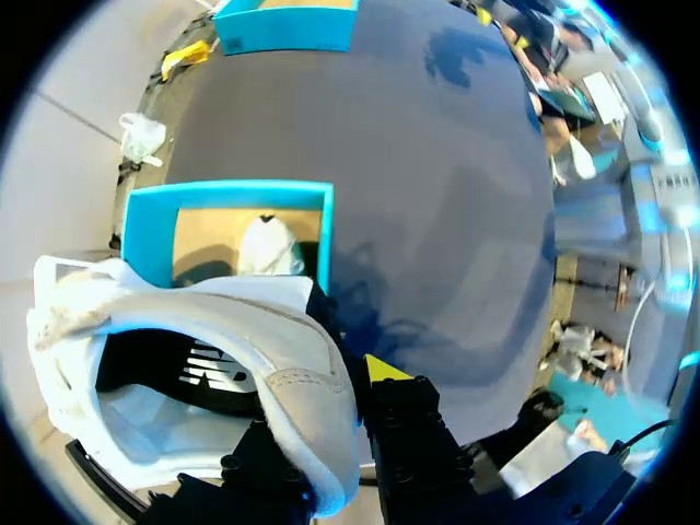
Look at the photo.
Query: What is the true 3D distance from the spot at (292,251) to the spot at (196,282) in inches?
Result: Taking depth into account, the spot at (292,251) and the spot at (196,282) are 8.2 inches apart.
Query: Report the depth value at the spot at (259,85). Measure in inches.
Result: In this image, the depth of the spot at (259,85) is roughly 13.6 inches.
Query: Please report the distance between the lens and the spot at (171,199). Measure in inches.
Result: The camera is separated from the spot at (171,199) by 10.6 inches.
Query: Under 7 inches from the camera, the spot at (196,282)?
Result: No.
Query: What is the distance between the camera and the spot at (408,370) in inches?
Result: Seen from the camera, the spot at (408,370) lies at a depth of 16.6 inches.
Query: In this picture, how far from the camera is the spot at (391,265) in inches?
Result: The spot at (391,265) appears at a camera distance of 15.9 inches.
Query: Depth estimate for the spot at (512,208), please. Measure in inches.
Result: From the lens, the spot at (512,208) is about 17.2 inches away.
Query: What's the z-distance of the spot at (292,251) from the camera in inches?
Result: The estimated depth of the spot at (292,251) from the camera is 12.1 inches.
